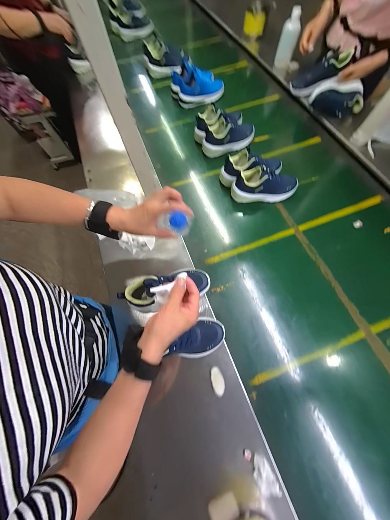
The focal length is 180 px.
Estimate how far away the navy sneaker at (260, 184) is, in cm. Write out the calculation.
Edge pixels: (231, 185), (298, 185)
Actual size across the line of sight: about 22.7 cm
Size in the image = 298 - 231 = 67 px
Distance = focal length * actual size / size in the image = 180 * 22.7 / 67 = 61.0 cm
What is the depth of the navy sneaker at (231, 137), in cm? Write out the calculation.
Edge pixels: (203, 138), (253, 138)
Actual size across the line of sight: about 19.8 cm
Size in the image = 253 - 203 = 50 px
Distance = focal length * actual size / size in the image = 180 * 19.8 / 50 = 71.3 cm
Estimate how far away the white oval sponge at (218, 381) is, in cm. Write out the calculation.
Edge pixels: (214, 366), (221, 397)
Actual size across the line of sight: about 7.6 cm
Size in the image = sqrt((221 - 214)^2 + (397 - 366)^2) = 32 px
Distance = focal length * actual size / size in the image = 180 * 7.6 / 32 = 42.8 cm
